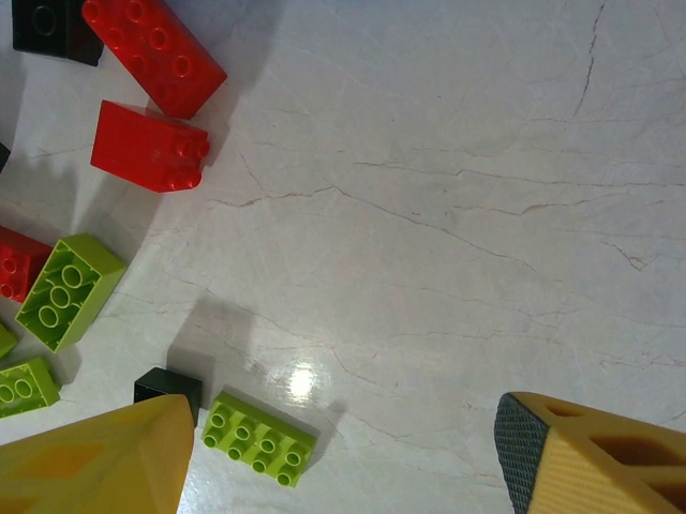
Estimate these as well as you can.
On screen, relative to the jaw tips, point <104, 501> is lower.
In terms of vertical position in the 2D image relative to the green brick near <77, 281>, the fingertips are further down.
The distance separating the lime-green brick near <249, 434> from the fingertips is 166 millimetres.
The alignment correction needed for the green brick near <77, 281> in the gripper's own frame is 149 millimetres to the left and 43 millimetres down.
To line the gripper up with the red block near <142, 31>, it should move 92 millimetres to the left and 81 millimetres up.
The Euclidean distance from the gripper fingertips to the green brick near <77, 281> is 207 millimetres.
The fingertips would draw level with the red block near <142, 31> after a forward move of 150 millimetres.
